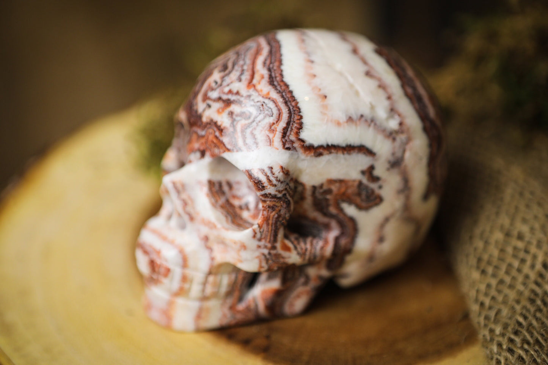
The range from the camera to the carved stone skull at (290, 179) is 0.19 m.
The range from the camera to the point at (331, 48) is 0.20 m.
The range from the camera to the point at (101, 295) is 0.22 m.
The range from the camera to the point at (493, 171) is 0.24 m.
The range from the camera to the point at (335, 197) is 0.20 m.
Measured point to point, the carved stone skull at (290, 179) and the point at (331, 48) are 0.04 m apart.
